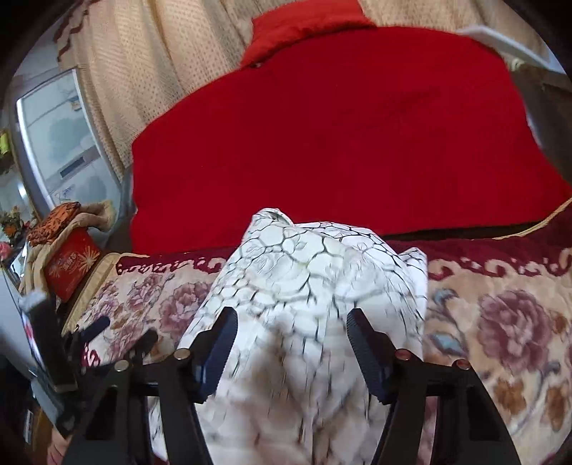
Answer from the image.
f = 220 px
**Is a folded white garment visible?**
yes

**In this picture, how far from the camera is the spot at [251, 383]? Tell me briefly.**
The spot at [251, 383] has a depth from the camera of 134 millimetres.

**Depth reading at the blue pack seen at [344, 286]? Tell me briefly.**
This photo doesn't show any blue pack.

